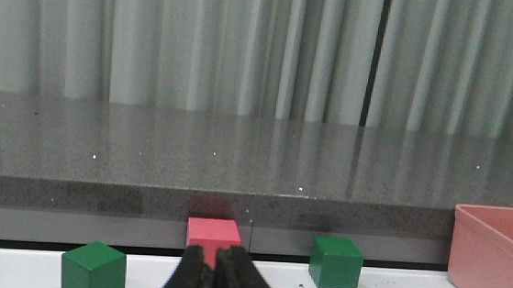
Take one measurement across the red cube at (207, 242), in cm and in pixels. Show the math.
Real size: about 6.2 cm
Endpoints: (185, 240), (239, 245)
Apparent size = sqrt((239 - 185)^2 + (245 - 240)^2) = 54 px
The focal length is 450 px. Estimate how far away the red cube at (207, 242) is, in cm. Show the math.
Depth = focal length * real size / apparent size = 450 * 6.2 / 54 = 51.7 cm
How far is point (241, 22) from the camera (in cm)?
113.0
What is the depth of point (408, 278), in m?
0.601
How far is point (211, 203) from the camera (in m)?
0.572
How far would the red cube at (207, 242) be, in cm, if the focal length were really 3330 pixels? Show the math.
Depth = focal length * real size / apparent size = 3330 * 6.2 / 54 = 382.3 cm
